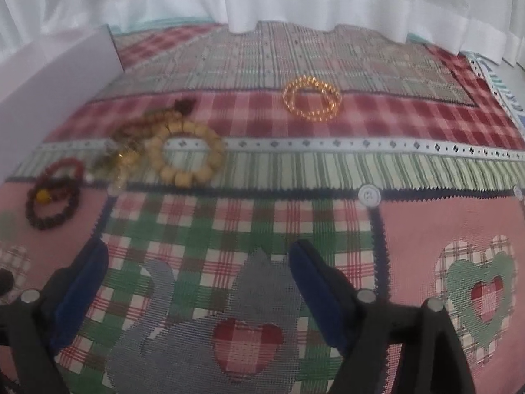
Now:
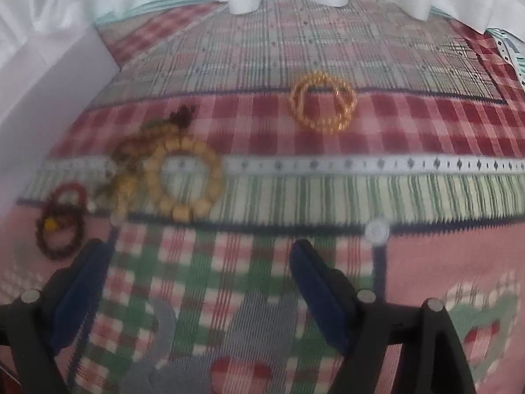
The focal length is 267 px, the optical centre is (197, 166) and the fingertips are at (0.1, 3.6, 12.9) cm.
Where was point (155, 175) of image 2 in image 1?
[157, 150]
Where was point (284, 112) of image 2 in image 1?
[278, 105]
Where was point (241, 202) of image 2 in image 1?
[241, 172]
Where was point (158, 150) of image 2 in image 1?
[161, 131]
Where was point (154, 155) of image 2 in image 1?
[156, 135]
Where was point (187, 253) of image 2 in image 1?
[188, 217]
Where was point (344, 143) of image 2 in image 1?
[332, 129]
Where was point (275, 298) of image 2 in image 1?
[279, 256]
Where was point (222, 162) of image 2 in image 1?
[222, 141]
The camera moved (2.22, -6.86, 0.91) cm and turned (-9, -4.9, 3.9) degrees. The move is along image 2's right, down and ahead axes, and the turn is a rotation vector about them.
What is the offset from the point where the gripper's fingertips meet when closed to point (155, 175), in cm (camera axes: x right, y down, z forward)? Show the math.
Match in image 1: (157, 150)
Lens distortion: small
Without the rotation = (157, 150) rotated by (9, 4.9, -3.9) degrees = (177, 110)
Shift in y = 110 - 175 = -65 px
Pixels from centre = 110 - 166 = -56 px
Depth = (focal length · move down - pixels from centre · move ahead) / shift = (267 · (-6.86) - (-56) · 0.91) / (-65) = (-1831.62 - (-50.96)) / (-65) = -1780.66 / (-65) = 27.4 cm
Right of the camera = (x - centre x) · depth / focal length = (155 - 197) · 27.4 / 267 = -4.3 cm
Down from the camera = (y - centre y) · depth / focal length = (175 - 166) · 27.4 / 267 = 0.9 cm
From the fingertips = (right, down, depth) - fingertips = (-4.3, 0.9, 27.4) - (0.1, 3.6, 12.9) = (-4.4, -2.7, 14.5) cm
Between the fingers? no
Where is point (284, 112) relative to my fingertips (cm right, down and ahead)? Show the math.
Match in image 1: (278, 105)
Lens distortion: small
Without the rotation = (278, 105) rotated by (9, 4.9, -3.9) degrees = (303, 49)
Shift in y = 49 - 112 = -63 px
Pixels from centre = 49 - 166 = -117 px
Depth = (focal length · move down - pixels from centre · move ahead) / shift = (267 · (-6.86) - (-117) · 0.91) / (-63) = (-1831.62 - (-106.47)) / (-63) = -1725.15 / (-63) = 27.4 cm
Right of the camera ≈ 9.4 cm
Down from the camera ≈ -5.8 cm
From the fingertips = (right, down, depth) - fingertips = (9.4, -5.8, 27.4) - (0.1, 3.6, 12.9) = (9.3, -9.4, 14.5) cm
Between the fingers? no
